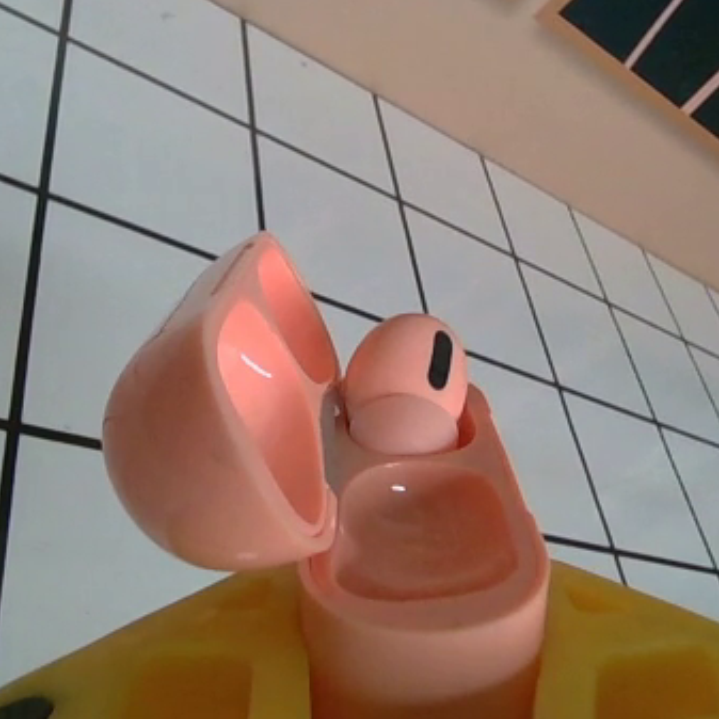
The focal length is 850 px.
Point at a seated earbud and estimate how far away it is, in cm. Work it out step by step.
Pixel: (406, 380)
Endpoints: (344, 384), (466, 384)
Apparent span = 466 - 344 = 122 px
Actual span ≈ 1.4 cm
Depth = focal length * actual span / apparent span = 850 * 1.4 / 122 = 9.8 cm
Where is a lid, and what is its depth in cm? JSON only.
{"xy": [216, 408], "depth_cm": 6.5}
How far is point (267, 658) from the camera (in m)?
0.069
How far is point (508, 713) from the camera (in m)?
0.067
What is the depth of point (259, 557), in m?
0.068
